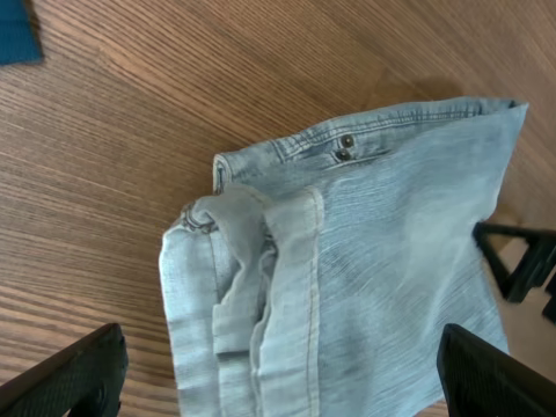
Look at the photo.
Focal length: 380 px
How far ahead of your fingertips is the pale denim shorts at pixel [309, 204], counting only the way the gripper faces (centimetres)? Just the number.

11.7

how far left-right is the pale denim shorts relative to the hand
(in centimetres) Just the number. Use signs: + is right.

+1.4

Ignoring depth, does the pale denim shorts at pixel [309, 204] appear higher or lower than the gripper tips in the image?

higher

